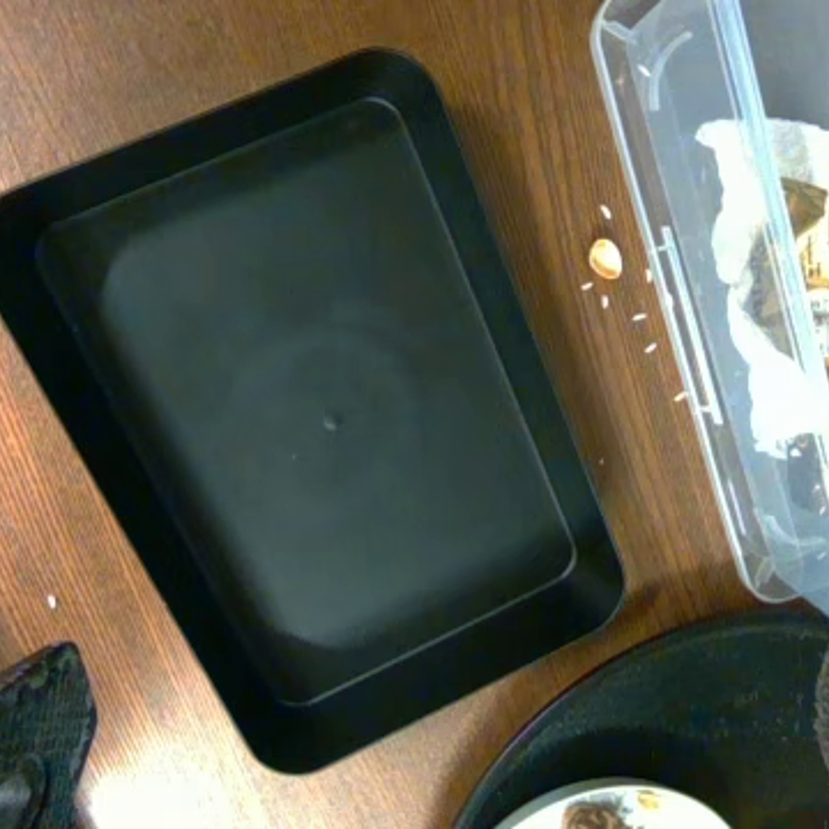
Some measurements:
the shallow black tray at [245, 277] ahead of fingertips along the gripper's pointing direction:
25 centimetres
side offset from the gripper to the shallow black tray at [245, 277]:
9 centimetres left
